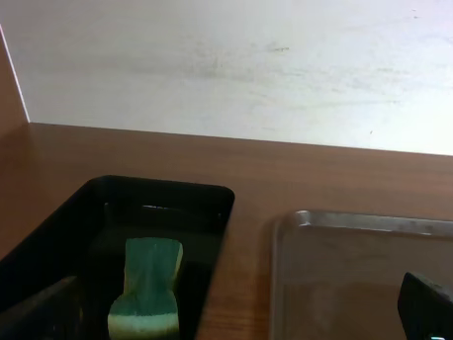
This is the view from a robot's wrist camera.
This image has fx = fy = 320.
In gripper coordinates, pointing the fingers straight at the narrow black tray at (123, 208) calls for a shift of 0.156 m to the left and 0.143 m down.
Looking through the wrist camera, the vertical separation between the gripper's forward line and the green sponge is 0.134 m down.
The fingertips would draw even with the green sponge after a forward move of 0.102 m.
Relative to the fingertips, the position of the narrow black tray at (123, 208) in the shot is higher.
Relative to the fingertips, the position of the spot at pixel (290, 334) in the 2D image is lower.
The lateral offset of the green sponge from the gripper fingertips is 0.078 m to the left.
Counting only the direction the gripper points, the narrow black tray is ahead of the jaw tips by 0.282 m.
